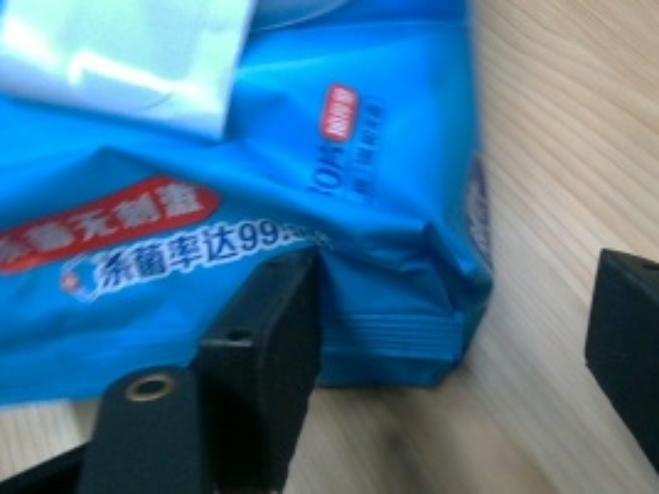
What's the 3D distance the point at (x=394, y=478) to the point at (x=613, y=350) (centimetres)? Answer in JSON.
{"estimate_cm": 6.0}
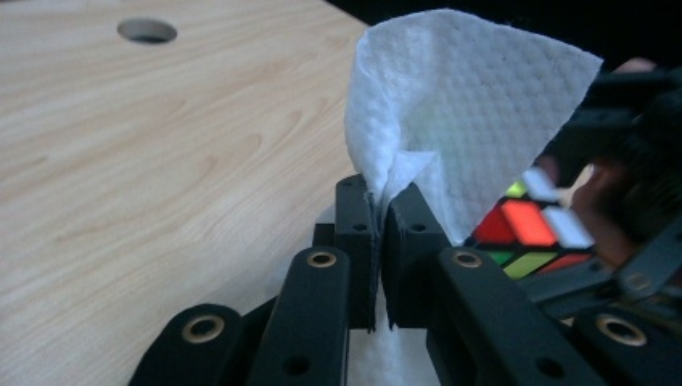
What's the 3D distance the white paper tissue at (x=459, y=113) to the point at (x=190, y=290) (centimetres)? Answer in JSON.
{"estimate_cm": 15.3}
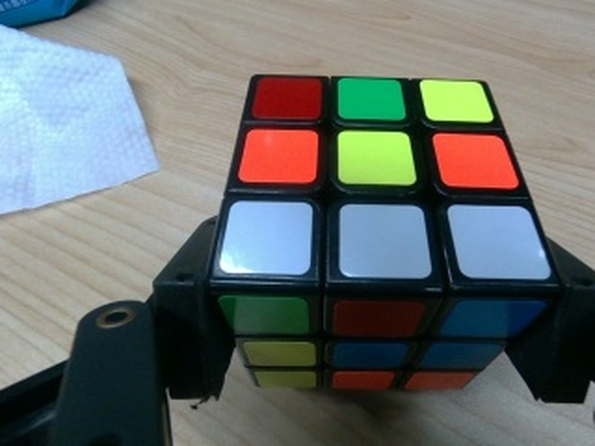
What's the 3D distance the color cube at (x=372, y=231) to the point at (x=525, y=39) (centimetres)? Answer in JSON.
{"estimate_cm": 20.4}
